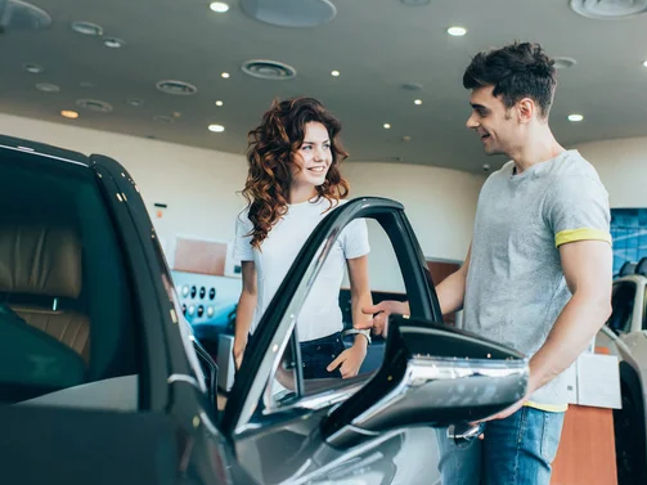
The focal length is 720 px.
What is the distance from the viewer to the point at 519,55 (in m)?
1.90

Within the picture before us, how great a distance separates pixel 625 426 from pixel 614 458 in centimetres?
92

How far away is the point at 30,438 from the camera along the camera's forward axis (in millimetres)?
625

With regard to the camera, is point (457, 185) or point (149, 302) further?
point (457, 185)

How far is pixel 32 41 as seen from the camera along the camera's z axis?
9.28 meters

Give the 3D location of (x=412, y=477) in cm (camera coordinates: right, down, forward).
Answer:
(13, 33, 103)

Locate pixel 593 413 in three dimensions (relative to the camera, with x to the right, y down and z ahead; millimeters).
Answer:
(1307, 828, 3521)

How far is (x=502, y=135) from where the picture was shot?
194 centimetres

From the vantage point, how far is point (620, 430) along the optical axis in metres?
4.35

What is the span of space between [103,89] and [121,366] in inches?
439

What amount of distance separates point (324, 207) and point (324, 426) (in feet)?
4.40

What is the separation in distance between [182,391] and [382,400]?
0.23 m

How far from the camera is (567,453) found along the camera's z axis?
11.5 feet

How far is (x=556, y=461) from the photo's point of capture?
347 centimetres

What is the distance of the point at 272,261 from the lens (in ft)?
6.90

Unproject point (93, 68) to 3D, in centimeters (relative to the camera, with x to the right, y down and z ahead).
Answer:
(-327, -247, 1024)

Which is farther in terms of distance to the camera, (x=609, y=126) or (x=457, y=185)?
(x=457, y=185)

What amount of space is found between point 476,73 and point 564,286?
61 cm

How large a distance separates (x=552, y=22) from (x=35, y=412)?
774 cm

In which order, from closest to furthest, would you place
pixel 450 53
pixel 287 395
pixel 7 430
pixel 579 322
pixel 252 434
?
pixel 7 430 → pixel 252 434 → pixel 287 395 → pixel 579 322 → pixel 450 53

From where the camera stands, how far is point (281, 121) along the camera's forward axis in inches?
87.3

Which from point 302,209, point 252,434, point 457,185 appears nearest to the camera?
point 252,434

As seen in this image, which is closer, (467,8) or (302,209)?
(302,209)
